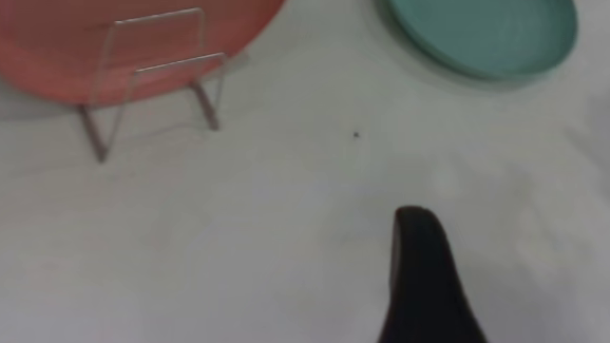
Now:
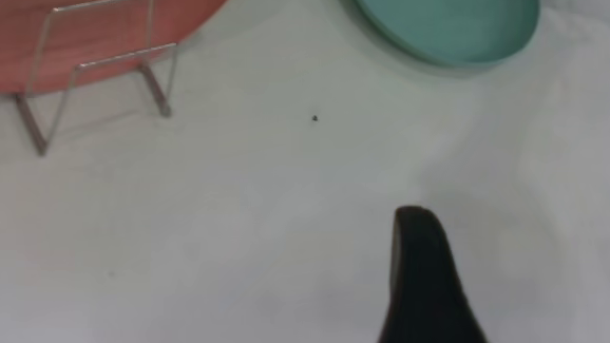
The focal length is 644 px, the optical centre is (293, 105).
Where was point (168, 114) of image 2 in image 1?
[216, 128]
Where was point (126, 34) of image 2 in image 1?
[179, 53]
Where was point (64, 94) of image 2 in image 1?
[123, 105]
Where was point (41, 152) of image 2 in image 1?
[101, 159]
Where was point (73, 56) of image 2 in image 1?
[132, 72]
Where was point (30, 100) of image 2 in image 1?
[93, 112]
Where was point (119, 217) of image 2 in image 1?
[171, 220]
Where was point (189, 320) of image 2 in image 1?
[234, 318]
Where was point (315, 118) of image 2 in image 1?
[355, 134]
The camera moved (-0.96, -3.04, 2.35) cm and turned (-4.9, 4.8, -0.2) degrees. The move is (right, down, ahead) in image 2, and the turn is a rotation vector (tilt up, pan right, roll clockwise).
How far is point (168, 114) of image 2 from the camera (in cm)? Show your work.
In image 1: (216, 128)
Lens distortion: small
Without the rotation = (216, 128) rotated by (4.9, -4.8, 0.2) degrees = (161, 72)
Disparity in y = 72 - 114 = -42 px
Pixels from centre = 72 - 105 = -33 px
Depth = (focal length · move down - pixels from centre · move ahead) / disparity = (644 · (-3.04) - (-33) · 2.35) / (-42) = (-1957.76 - (-77.55)) / (-42) = -1880.21 / (-42) = 44.8 cm
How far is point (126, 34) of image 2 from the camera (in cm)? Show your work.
In image 1: (179, 53)
Lens distortion: small
Without the rotation = (179, 53) rotated by (4.9, -4.8, 0.2) degrees = (121, -5)
Disparity in y = -5 - 34 = -39 px
Pixels from centre = -5 - 105 = -110 px
Depth = (focal length · move down - pixels from centre · move ahead) / disparity = (644 · (-3.04) - (-110) · 2.35) / (-39) = (-1957.76 - (-258.5)) / (-39) = -1699.26 / (-39) = 43.6 cm
